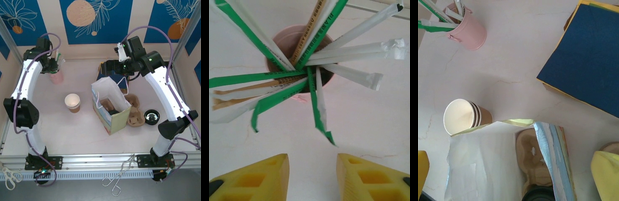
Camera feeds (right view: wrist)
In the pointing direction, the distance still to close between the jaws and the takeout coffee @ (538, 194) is 4.6 in.
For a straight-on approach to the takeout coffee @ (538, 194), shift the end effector 2.0 in right and 8.3 in down.
